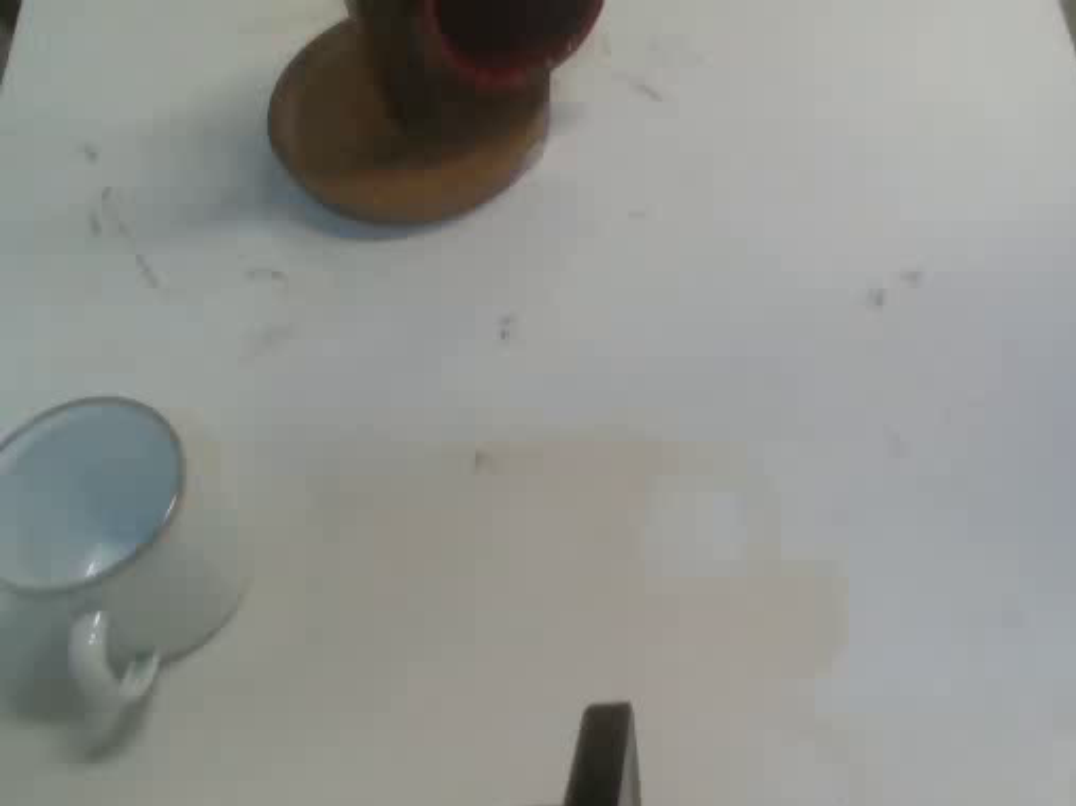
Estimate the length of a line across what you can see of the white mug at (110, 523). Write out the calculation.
Physical size ≈ 11.4 cm
Endpoints: (28, 422), (205, 640)
Size in pixels = √((205 - 28)² + (640 - 422)²) = 281 px
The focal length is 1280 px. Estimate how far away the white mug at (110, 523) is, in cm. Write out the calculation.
Distance = focal length × physical size / size in pixels = 1280 × 11.4 / 281 = 51.9 cm
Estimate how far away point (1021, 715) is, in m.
0.527
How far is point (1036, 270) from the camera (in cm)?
63.3
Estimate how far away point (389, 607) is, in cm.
57.0
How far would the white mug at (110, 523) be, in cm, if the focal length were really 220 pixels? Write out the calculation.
Distance = focal length × physical size / size in pixels = 220 × 11.4 / 281 = 8.9 cm
